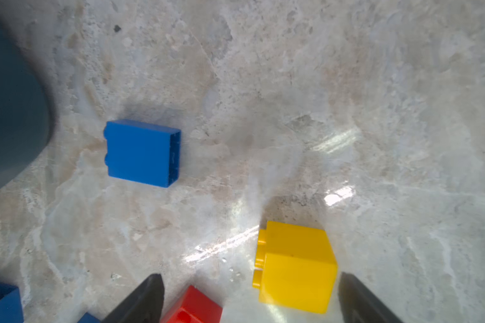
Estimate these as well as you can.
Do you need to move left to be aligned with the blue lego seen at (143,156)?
yes

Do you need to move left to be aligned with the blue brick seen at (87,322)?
yes

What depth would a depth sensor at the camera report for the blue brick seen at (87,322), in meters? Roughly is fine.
about 0.18 m

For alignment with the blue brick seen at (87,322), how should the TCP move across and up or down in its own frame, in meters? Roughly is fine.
left: 0.14 m; down: 0.11 m

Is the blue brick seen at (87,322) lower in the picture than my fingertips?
yes

